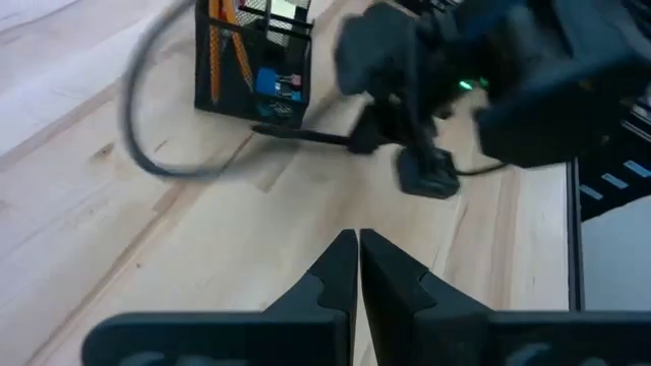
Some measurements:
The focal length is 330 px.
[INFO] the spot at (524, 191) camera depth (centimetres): 41
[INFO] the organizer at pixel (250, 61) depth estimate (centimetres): 32
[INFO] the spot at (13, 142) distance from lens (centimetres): 25
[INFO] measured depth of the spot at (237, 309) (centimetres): 24
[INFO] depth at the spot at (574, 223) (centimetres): 41
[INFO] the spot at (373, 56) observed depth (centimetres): 22
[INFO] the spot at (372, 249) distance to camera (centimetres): 9
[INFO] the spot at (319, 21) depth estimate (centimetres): 45
